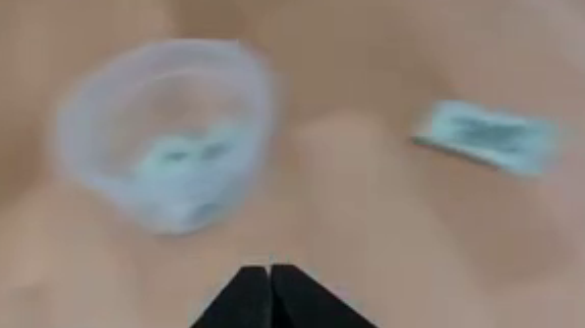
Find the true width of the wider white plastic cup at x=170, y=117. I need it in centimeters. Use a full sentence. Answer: The true width of the wider white plastic cup at x=170, y=117 is 10 cm.
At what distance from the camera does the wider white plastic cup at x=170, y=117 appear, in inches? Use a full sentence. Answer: Looking through the camera, the wider white plastic cup at x=170, y=117 is about 14 in away.
